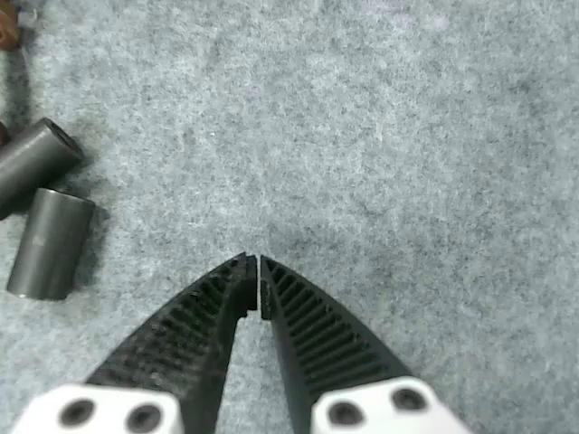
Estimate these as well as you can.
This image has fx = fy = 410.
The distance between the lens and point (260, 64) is 6.2 inches.
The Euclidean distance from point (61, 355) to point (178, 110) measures 3.8 inches.
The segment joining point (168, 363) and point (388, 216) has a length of 3.7 inches.
